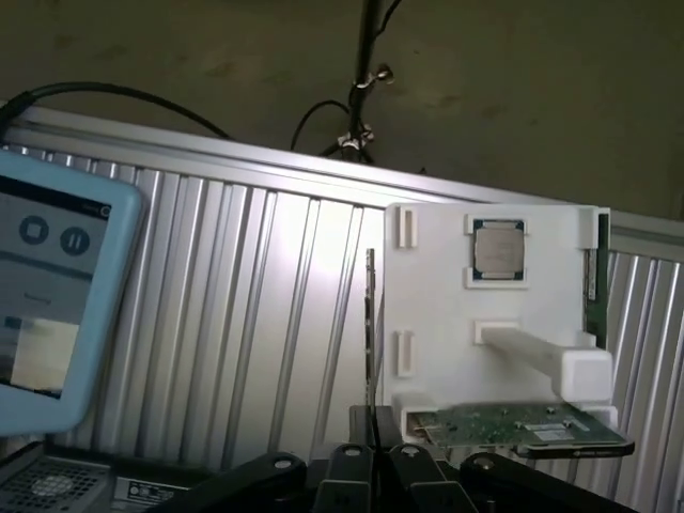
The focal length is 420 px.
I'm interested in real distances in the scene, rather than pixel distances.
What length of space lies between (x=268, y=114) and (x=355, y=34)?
0.355 m

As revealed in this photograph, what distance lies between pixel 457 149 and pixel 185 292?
1057 millimetres

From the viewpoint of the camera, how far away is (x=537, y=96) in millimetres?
1262

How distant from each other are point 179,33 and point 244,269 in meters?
1.166

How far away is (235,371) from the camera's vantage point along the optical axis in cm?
37.9

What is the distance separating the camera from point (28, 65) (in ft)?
4.008

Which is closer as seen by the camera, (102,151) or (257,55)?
(102,151)

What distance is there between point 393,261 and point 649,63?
1.411m

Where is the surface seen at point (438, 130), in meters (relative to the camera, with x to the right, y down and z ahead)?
(0.290, -0.388, 1.246)

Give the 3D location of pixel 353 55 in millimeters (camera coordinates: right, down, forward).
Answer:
(36, -615, 1246)

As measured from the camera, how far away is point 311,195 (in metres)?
0.381

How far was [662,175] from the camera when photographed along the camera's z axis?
4.149 feet

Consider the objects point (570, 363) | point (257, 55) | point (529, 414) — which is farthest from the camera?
point (257, 55)

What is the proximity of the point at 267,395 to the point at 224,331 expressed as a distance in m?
0.070

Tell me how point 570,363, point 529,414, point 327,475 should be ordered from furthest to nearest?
point 529,414
point 570,363
point 327,475

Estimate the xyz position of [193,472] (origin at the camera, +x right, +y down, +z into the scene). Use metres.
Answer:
(-0.129, 0.185, 0.365)

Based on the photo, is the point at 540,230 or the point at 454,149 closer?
the point at 540,230

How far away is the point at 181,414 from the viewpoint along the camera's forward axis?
0.378m

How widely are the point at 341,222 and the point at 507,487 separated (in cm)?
30.3

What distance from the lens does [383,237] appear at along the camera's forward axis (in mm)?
383

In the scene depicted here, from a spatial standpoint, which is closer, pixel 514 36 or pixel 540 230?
pixel 540 230

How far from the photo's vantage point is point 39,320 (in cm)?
34.3

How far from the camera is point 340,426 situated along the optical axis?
38.2 cm
